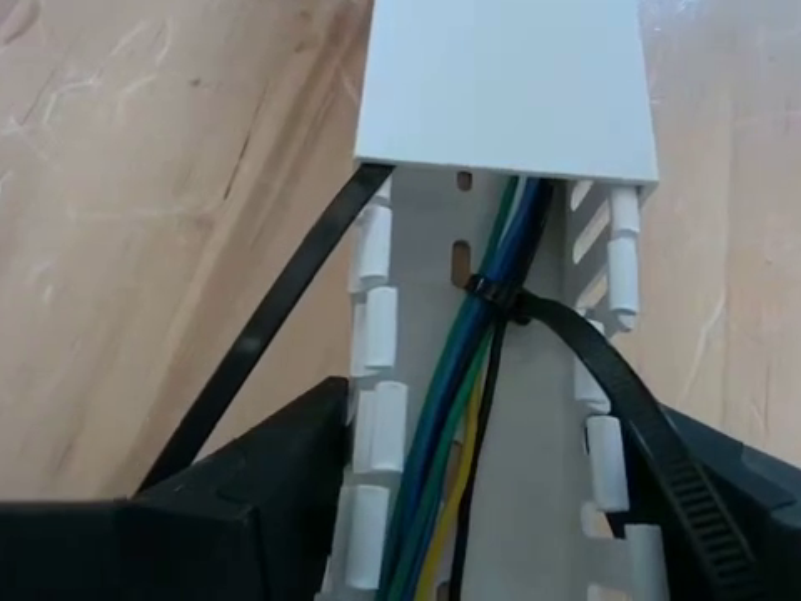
(1) How far do you have to raise or lower the gripper, in its own frame, to point straight at the white slotted rail at pixel (374,318)? In mm, please. Roughly is fine.
Solution: 23 up
(2) Lateral shift needed to align the end effector with the white slotted rail at pixel (374,318)? In mm, please. Roughly is fine.
Solution: 14 to the left
(3) How far is the white slotted rail at pixel (374,318) from where the picture was taken? In mm, please. Roughly is fine. Leave out the unit.
Solution: 88
